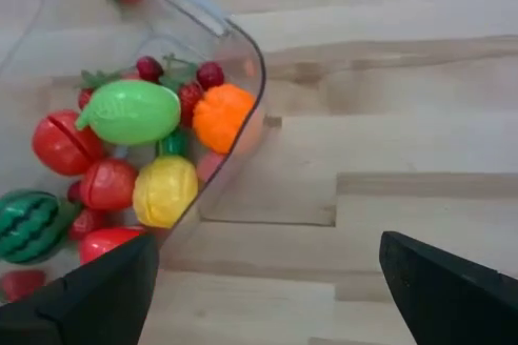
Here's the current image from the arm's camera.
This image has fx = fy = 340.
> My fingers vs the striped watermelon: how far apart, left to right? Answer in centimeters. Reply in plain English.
Maybe 18.3 cm left.
